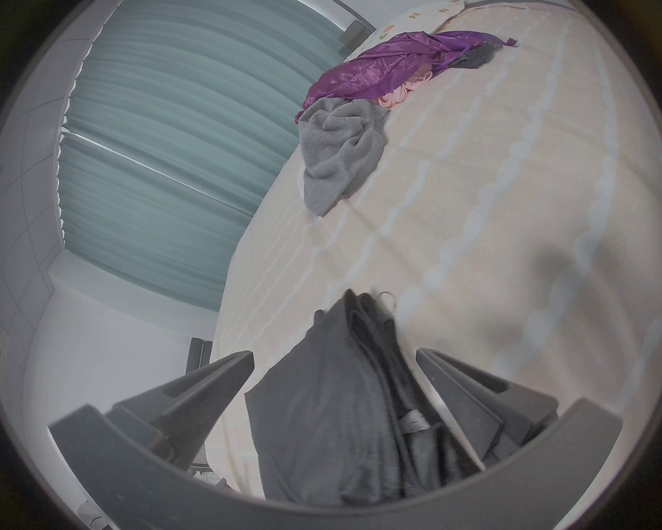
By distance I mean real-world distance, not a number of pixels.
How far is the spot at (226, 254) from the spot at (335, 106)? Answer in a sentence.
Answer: The distance separating the spot at (226, 254) and the spot at (335, 106) is roughly 1855 millimeters.
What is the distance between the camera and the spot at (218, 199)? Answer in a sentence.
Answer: The z-distance from the camera to the spot at (218, 199) is 1335 millimeters.
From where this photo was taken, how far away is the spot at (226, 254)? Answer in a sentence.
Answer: The distance between the lens and the spot at (226, 254) is 1713 millimeters.
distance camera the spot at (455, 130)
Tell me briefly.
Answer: The depth of the spot at (455, 130) is 141 millimeters.
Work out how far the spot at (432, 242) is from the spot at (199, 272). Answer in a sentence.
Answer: The Euclidean distance from the spot at (432, 242) to the spot at (199, 272) measures 2283 millimeters.
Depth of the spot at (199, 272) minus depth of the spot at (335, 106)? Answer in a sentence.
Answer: With the spot at (335, 106) set to zero depth, the spot at (199, 272) sits at 1533 millimeters.
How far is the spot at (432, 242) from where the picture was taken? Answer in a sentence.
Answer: Along the camera's viewing axis, the spot at (432, 242) is 133 millimeters out.
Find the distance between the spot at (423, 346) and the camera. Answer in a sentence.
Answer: Looking through the camera, the spot at (423, 346) is about 112 millimeters away.
